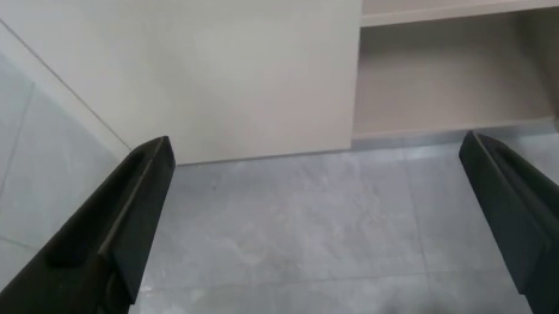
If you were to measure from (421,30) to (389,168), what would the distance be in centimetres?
27.9

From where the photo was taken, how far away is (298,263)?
735mm

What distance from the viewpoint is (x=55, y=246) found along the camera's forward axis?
0.08 m

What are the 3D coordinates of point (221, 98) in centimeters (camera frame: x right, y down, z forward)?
(-7.6, -7.8, 52.4)

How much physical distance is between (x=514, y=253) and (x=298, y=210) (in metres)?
0.68

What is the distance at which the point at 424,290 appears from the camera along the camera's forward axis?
692 mm

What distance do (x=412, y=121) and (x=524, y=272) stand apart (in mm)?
634

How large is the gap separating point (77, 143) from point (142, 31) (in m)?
0.25

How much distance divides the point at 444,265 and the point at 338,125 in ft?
1.12

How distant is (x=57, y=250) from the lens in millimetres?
81

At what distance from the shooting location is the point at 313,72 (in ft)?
1.61

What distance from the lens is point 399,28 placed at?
30.29 inches

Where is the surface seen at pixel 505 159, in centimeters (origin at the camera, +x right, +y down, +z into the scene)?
(6.5, 0.1, 11.0)

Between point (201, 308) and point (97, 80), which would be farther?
point (201, 308)

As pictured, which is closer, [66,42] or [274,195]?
[66,42]

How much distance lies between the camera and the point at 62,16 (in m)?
0.39

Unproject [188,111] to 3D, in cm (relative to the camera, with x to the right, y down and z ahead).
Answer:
(-12.5, -6.2, 54.3)

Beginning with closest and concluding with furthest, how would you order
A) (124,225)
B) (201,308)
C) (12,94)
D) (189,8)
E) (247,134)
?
(124,225) < (189,8) < (12,94) < (247,134) < (201,308)

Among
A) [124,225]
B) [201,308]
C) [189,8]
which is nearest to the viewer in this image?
[124,225]

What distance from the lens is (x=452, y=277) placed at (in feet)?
2.28

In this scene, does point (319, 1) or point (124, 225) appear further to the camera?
point (319, 1)

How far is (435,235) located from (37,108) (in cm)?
67.5

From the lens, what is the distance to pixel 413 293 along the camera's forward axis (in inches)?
27.27
